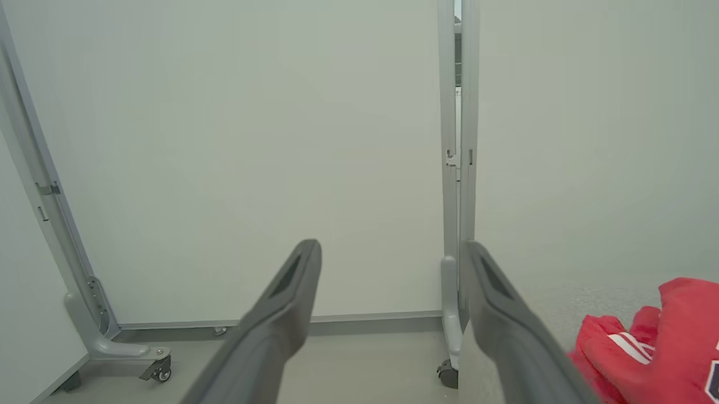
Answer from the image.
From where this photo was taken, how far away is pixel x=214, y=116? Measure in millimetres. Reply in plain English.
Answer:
From where the picture was taken, pixel x=214, y=116 is about 813 millimetres away.
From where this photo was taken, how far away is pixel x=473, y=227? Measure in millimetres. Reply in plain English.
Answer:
From where the picture was taken, pixel x=473, y=227 is about 823 millimetres away.
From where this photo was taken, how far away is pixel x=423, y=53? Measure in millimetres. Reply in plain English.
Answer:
From where the picture was taken, pixel x=423, y=53 is about 739 millimetres away.
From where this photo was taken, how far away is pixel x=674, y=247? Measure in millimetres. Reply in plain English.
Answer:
From where the picture was taken, pixel x=674, y=247 is about 781 millimetres away.
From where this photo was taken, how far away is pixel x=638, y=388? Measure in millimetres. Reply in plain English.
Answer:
From where the picture was taken, pixel x=638, y=388 is about 210 millimetres away.
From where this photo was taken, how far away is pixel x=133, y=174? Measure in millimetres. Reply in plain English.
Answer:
From where the picture was taken, pixel x=133, y=174 is about 867 millimetres away.
